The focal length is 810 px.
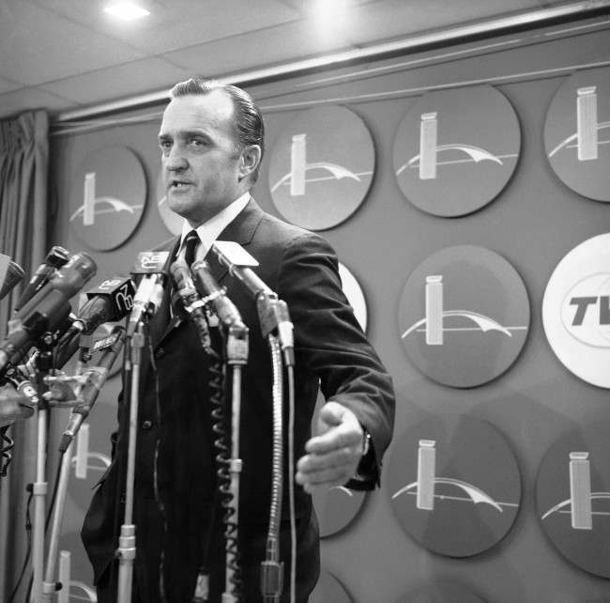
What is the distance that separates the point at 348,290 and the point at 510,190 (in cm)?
66

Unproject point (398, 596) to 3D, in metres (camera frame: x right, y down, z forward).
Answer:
(0.31, 0.98, 2.71)

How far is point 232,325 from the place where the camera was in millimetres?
1062

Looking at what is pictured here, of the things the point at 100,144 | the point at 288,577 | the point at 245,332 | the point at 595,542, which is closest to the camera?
the point at 245,332

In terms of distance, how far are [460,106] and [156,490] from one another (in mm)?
1946

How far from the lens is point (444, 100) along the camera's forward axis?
2736 millimetres

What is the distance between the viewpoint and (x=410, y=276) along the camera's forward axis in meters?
2.76

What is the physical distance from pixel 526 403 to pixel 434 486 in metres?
0.40

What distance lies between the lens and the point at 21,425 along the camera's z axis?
3.61m

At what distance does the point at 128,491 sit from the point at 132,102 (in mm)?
2750

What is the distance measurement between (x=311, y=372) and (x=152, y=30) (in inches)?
73.9

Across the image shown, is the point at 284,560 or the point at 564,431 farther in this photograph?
the point at 564,431

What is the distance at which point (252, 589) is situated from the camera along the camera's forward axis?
4.29 feet

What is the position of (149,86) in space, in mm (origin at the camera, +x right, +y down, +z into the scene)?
(-649, -896, 3398)

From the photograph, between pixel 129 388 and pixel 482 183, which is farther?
pixel 482 183

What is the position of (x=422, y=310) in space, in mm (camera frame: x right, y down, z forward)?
(394, 30, 2723)

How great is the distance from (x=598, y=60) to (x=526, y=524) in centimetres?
144

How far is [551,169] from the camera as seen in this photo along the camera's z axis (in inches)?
101

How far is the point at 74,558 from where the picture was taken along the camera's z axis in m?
3.44

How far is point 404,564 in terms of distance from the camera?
270 cm

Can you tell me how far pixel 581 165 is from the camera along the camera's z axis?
2.48 m

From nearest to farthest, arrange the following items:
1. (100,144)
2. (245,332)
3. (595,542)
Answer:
(245,332) < (595,542) < (100,144)

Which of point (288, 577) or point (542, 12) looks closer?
point (288, 577)
